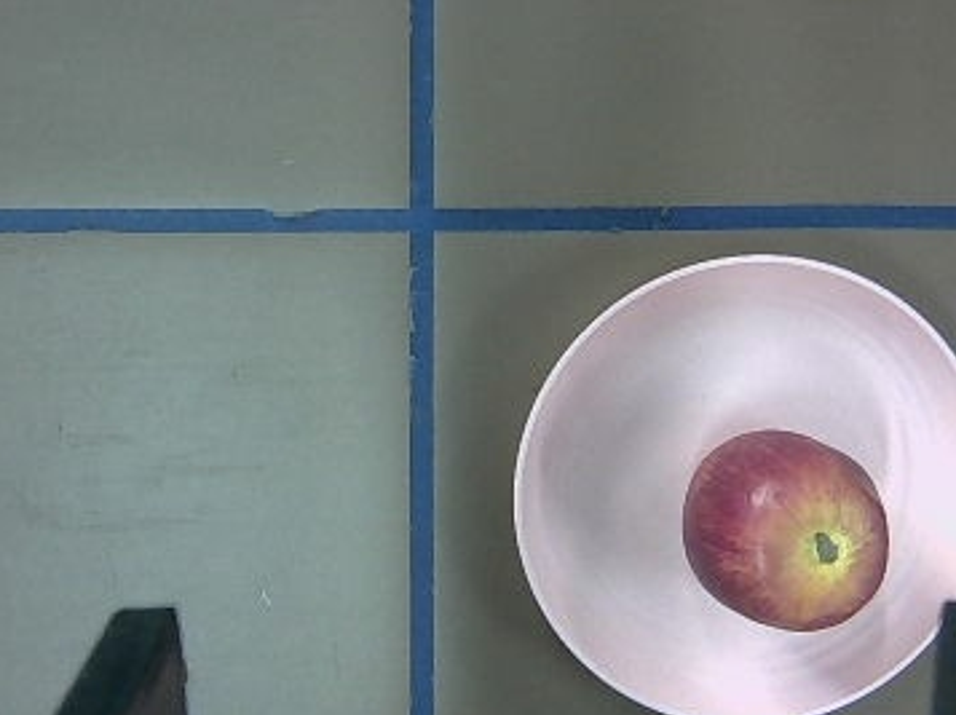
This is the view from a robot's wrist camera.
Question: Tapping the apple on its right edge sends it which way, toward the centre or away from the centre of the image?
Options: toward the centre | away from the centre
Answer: toward the centre

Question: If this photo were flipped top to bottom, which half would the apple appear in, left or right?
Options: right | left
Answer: right

